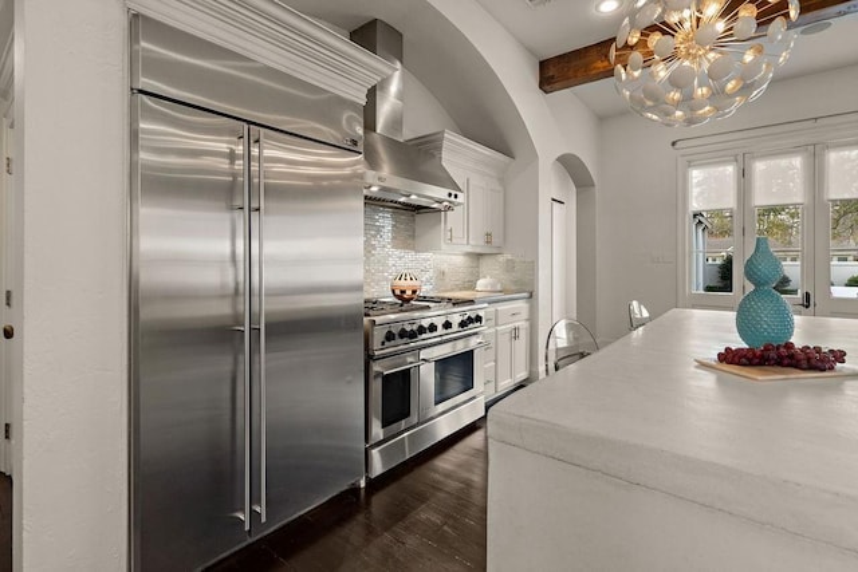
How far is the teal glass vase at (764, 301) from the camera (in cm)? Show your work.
Opposite edges: (757, 238), (779, 344)
Physical size ≈ 33.5 cm
Size in the image = √((779 - 757)² + (344 - 238)²) = 108 px
Focal length ≈ 430 px
Depth = focal length × physical size / size in the image = 430 × 33.5 / 108 = 133.4 cm
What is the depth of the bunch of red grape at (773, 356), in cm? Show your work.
Opposite edges: (719, 352), (846, 360)
Physical size ≈ 34.6 cm
Size in the image = √((846 - 719)² + (360 - 352)²) = 127 px
Depth = focal length × physical size / size in the image = 430 × 34.6 / 127 = 117.1 cm
